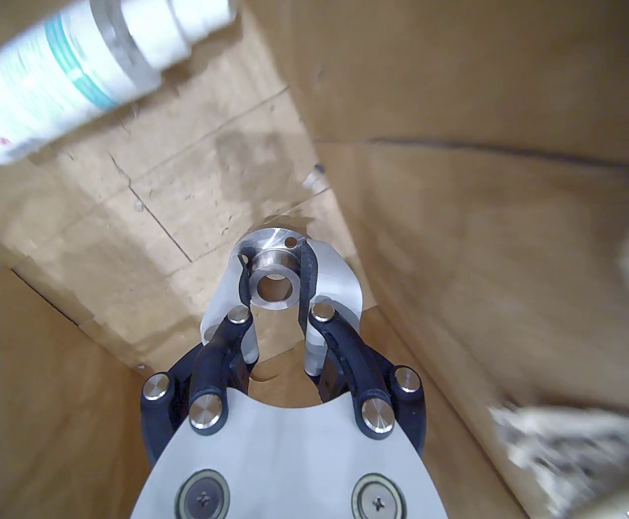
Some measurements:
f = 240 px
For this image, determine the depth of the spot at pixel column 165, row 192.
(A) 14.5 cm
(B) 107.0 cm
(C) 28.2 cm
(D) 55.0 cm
A
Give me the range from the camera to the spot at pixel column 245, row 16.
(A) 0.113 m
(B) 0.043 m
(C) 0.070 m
A
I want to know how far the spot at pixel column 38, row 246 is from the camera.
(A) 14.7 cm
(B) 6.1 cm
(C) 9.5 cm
A
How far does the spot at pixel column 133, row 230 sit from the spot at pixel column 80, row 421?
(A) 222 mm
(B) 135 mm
B
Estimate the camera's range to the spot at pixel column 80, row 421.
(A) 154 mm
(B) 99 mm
A
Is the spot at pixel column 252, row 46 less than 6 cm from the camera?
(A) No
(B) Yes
A
